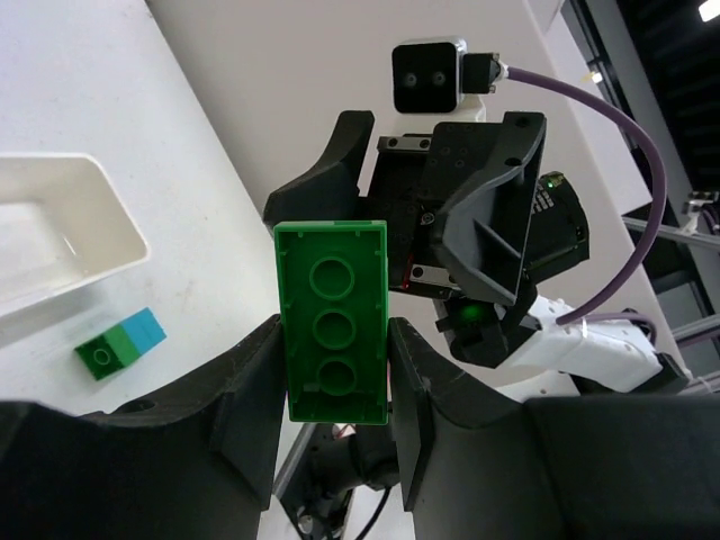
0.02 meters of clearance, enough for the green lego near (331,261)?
No
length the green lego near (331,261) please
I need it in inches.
About 2.5 inches.
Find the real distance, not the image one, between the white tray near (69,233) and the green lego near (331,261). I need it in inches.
13.2 inches or so.
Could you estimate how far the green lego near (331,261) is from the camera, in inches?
Somewhere near 5.2 inches.
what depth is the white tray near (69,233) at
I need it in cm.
Somewhere near 36.8 centimeters.
